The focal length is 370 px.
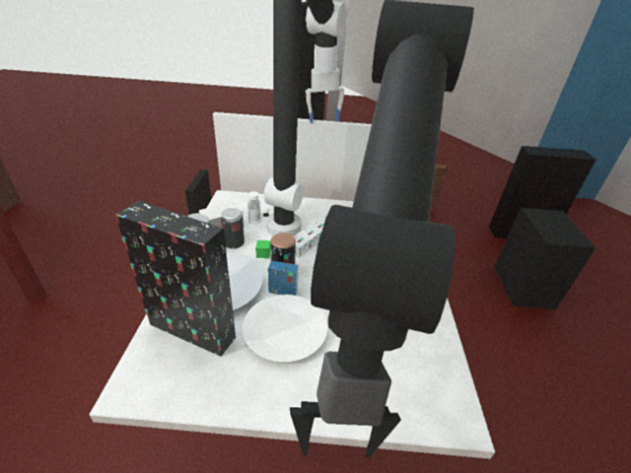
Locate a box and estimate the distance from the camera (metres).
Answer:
(180, 274), 0.702 metres

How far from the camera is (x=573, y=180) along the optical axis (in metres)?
2.222

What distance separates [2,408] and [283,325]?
4.270 ft

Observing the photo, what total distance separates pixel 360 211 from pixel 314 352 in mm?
558

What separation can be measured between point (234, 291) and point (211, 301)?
26.1cm

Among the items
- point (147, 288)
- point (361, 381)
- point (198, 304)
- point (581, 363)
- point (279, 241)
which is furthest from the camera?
point (581, 363)

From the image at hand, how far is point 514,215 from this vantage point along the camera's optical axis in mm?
2387

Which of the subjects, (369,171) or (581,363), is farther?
(581,363)

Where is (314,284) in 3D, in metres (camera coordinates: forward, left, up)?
(0.337, 0.001, -0.044)

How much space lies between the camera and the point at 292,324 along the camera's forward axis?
2.917 ft

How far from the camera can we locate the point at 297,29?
33.98 inches

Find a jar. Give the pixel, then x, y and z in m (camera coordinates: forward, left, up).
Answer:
(233, 228), at (1.063, 0.236, 0.024)

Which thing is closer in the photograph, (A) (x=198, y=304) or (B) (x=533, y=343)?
(A) (x=198, y=304)

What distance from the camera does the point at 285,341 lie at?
2.785ft

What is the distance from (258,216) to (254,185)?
29.1cm

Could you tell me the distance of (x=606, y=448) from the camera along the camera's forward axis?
1.407 meters

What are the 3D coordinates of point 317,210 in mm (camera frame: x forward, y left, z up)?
(1316, -9, 93)

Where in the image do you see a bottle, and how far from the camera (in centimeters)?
[253,209], 118.7 centimeters

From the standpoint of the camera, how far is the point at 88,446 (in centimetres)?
131.2

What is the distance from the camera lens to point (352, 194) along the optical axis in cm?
145.9
